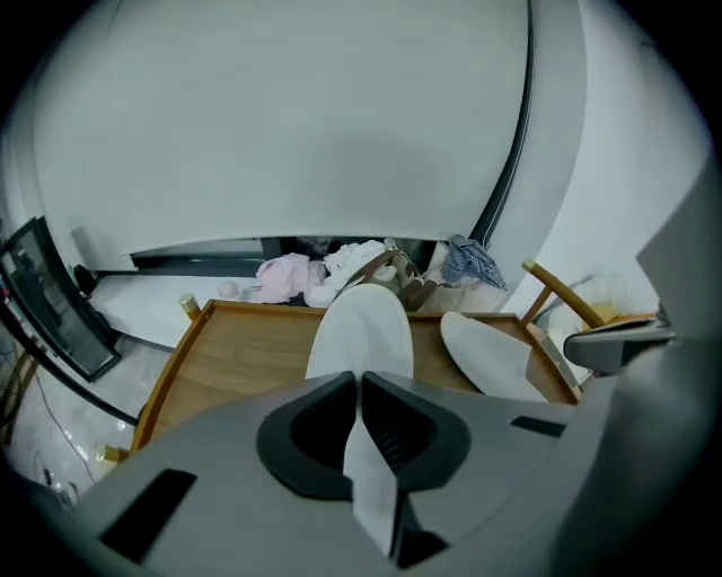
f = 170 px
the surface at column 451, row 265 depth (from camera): 24.2 in
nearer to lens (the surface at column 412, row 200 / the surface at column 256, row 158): the surface at column 256, row 158
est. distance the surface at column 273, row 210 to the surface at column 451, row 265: 26.8 in
